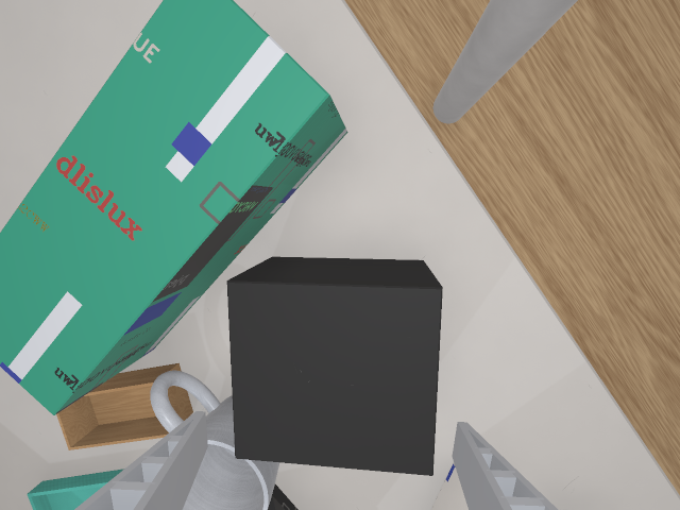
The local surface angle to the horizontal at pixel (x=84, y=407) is 90 deg.
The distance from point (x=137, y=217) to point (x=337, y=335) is 109 mm.
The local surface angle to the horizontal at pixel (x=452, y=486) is 66 deg.
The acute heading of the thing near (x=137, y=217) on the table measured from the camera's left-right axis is 46 deg.
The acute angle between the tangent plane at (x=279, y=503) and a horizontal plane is 89 deg.
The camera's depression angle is 79 deg.
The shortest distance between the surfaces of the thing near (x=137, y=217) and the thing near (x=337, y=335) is 18 mm.
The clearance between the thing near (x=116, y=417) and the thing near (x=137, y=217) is 14 mm.
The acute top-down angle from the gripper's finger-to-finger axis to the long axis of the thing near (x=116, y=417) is 15 deg.
